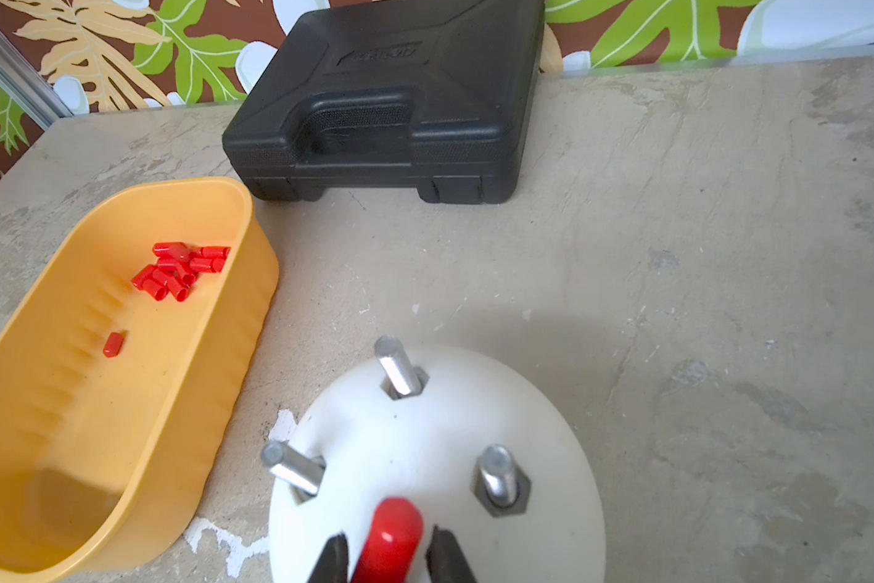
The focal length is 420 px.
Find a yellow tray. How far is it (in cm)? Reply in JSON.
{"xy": [58, 475], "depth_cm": 28.6}
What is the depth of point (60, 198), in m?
0.49
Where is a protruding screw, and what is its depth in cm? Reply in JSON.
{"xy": [387, 350], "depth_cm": 11.5}
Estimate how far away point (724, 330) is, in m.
0.22
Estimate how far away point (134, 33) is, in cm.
50.1
